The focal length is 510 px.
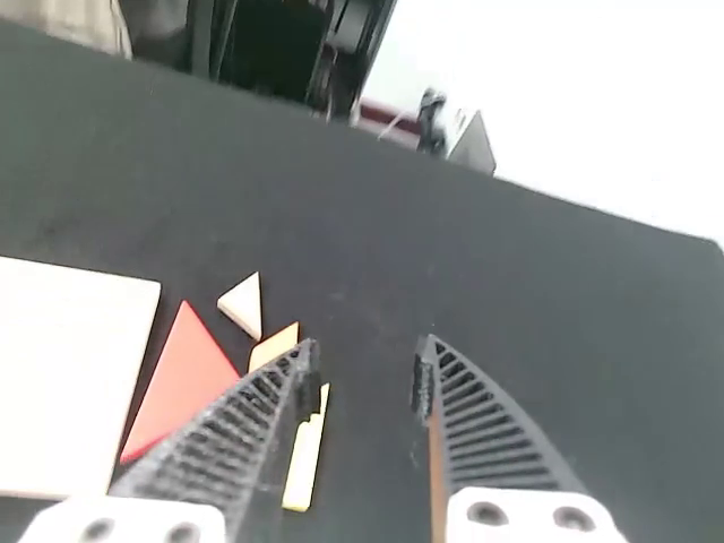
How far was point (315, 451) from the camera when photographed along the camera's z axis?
27.3 centimetres

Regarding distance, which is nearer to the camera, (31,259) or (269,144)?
(31,259)

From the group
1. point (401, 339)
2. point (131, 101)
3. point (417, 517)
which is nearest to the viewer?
point (417, 517)

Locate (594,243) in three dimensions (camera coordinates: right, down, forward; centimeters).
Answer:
(22.2, -1.8, 47.9)

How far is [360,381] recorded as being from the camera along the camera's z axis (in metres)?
0.304

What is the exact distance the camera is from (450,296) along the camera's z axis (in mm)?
371

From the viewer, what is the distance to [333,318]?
0.327 m

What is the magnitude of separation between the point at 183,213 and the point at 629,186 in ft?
4.201

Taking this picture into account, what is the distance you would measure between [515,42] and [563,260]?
1.059 m

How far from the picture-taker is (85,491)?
0.230m

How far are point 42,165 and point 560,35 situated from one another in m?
1.253

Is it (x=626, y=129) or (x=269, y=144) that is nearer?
(x=269, y=144)

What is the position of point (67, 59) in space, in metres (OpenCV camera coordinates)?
(-0.229, -0.163, 0.410)

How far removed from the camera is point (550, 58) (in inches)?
50.73

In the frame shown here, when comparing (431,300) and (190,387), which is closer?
(190,387)

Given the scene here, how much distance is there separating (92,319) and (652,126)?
4.327 ft

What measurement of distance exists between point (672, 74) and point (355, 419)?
1.234m

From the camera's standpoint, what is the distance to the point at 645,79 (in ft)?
3.913

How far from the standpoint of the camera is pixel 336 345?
31.5cm

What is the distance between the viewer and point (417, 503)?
0.272 m

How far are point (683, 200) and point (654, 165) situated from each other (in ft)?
0.362

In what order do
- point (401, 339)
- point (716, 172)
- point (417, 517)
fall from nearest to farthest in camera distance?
point (417, 517) < point (401, 339) < point (716, 172)

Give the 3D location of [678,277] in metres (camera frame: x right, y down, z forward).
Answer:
(0.304, 0.013, 0.486)
